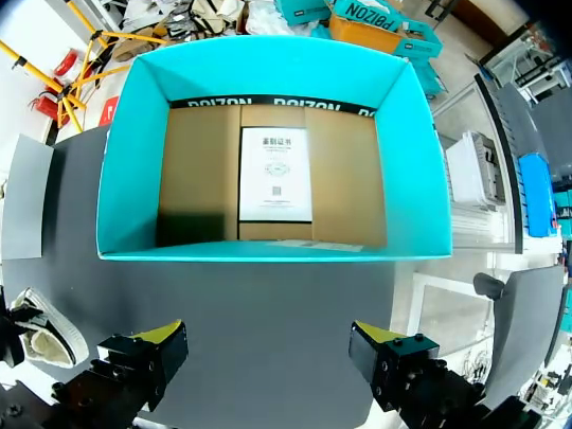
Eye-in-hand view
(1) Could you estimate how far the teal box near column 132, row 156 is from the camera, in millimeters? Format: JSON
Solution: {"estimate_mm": 244}
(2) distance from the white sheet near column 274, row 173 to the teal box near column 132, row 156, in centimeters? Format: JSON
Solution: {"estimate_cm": 22}
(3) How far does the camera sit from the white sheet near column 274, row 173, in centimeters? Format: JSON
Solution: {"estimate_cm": 35}
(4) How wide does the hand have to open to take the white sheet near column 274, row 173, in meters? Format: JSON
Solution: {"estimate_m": 0.11}
